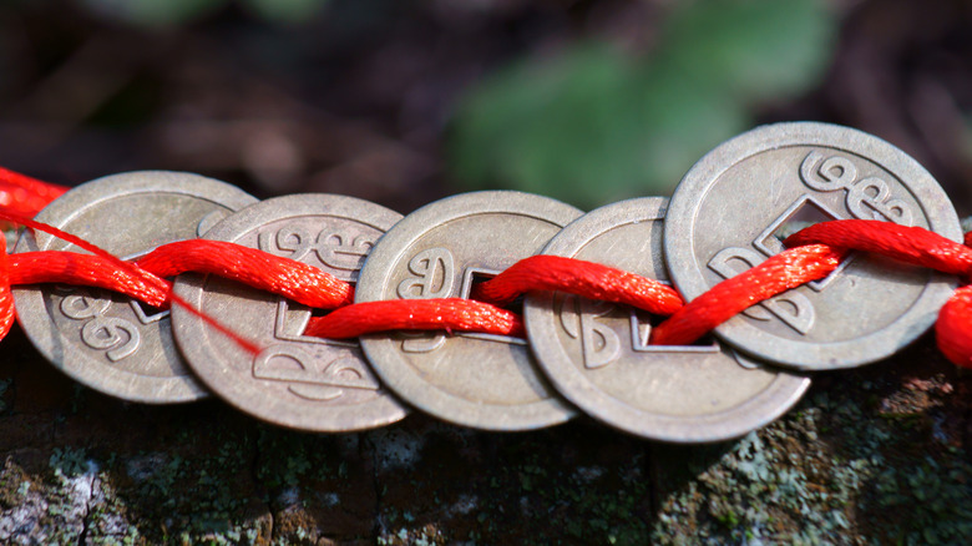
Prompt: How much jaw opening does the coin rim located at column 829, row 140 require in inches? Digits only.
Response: 0.9

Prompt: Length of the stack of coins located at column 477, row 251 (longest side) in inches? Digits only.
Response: 3.0

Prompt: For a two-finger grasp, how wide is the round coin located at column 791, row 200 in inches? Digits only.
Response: 0.9

